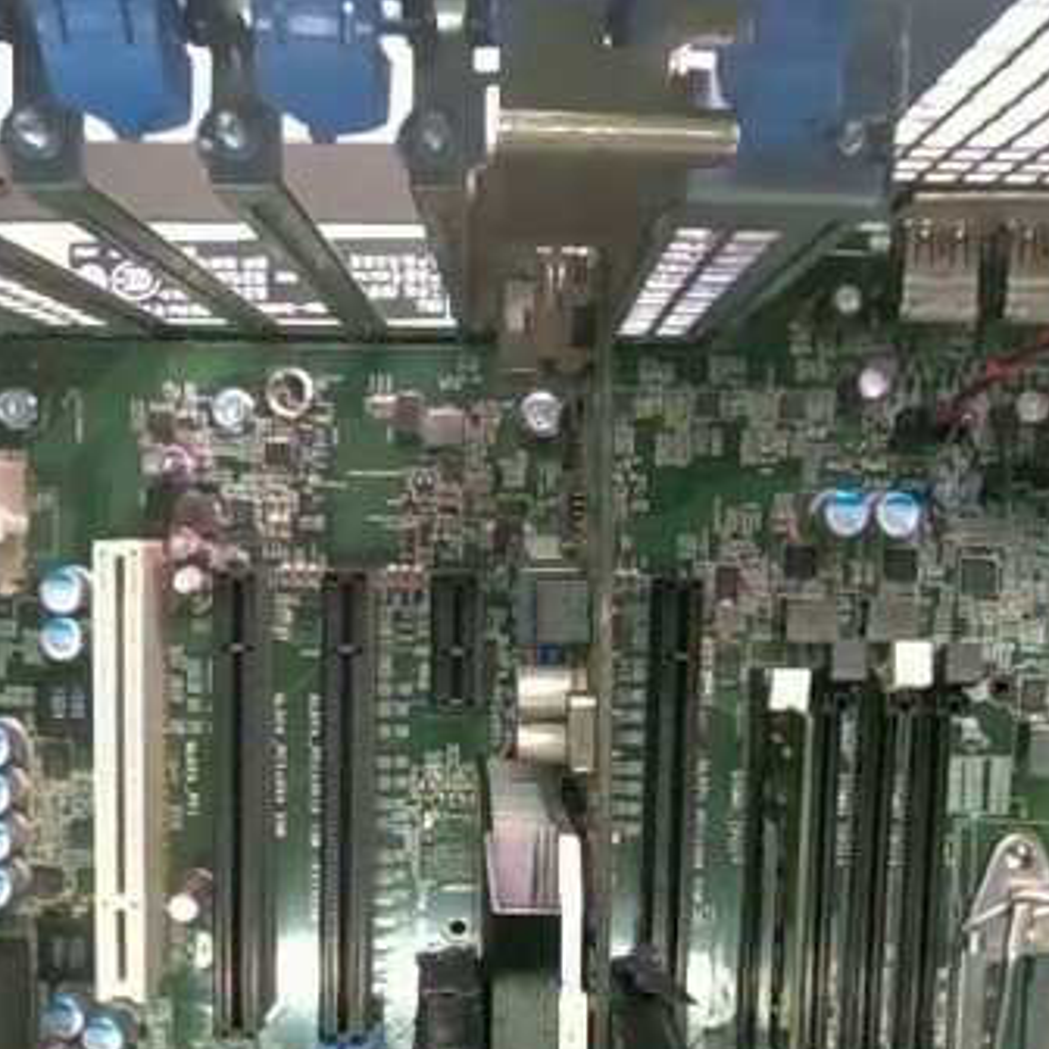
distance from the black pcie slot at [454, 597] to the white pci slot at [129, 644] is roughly 60 millimeters
